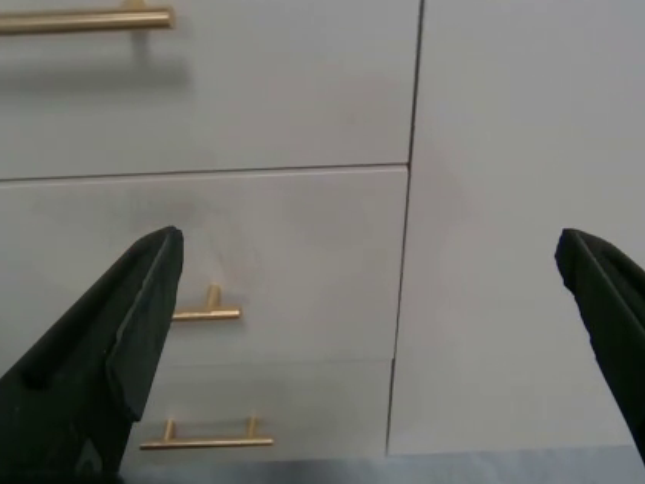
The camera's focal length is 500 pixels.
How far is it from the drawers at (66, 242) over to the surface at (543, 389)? about 52.9 cm
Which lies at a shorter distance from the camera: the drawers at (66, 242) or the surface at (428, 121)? the surface at (428, 121)
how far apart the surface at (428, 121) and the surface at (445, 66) about 3.8 cm
